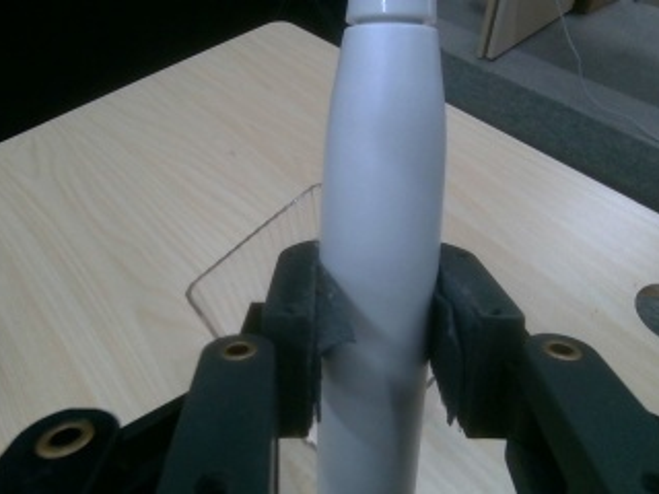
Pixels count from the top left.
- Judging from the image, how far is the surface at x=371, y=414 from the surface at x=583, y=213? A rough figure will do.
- 14 in.
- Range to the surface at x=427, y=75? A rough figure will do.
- 3 in.
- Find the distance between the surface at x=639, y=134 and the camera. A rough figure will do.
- 57 in.
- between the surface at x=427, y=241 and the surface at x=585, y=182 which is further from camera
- The surface at x=585, y=182.
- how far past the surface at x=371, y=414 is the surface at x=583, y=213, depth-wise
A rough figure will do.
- 11 in.
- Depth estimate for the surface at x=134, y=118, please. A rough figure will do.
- 18 in.
